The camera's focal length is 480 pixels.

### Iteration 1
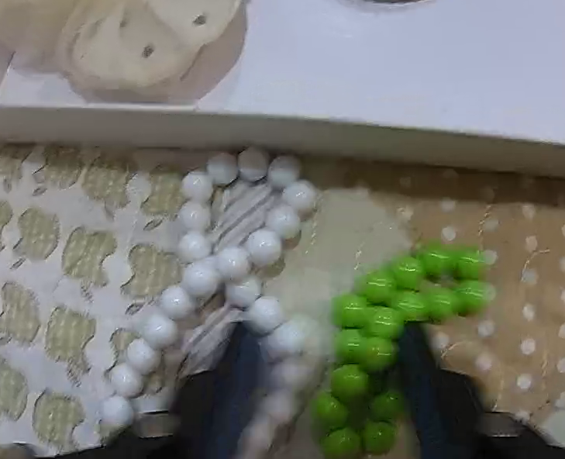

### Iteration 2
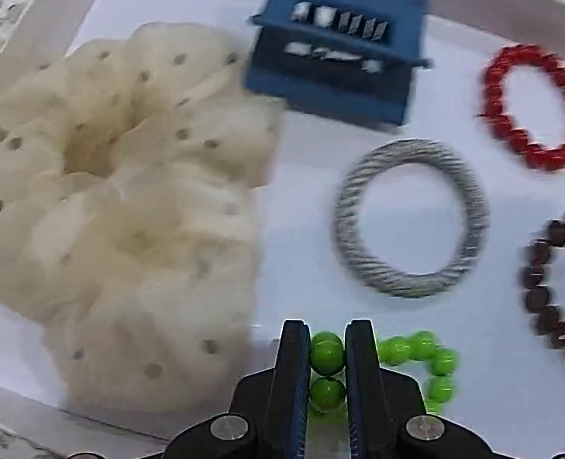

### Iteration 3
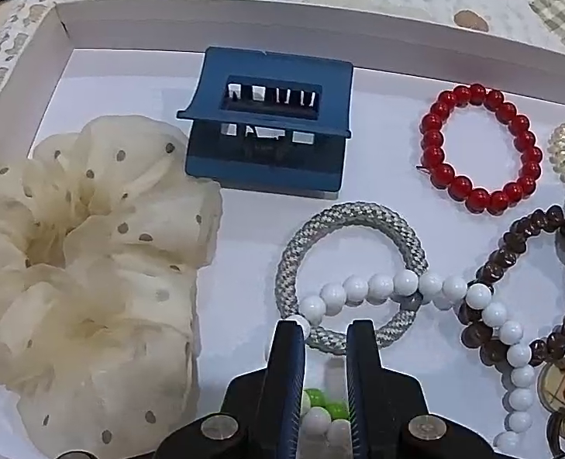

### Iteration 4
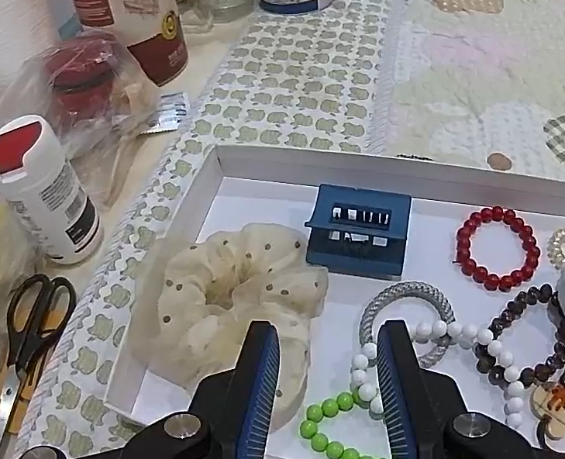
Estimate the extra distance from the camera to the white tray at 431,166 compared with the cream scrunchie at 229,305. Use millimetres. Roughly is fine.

approx. 51 mm

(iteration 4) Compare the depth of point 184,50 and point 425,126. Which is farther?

point 184,50

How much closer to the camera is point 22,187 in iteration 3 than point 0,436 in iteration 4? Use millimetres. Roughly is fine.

103 mm

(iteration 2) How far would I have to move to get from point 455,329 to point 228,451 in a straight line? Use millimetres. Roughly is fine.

approx. 110 mm

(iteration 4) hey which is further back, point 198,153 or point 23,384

point 198,153

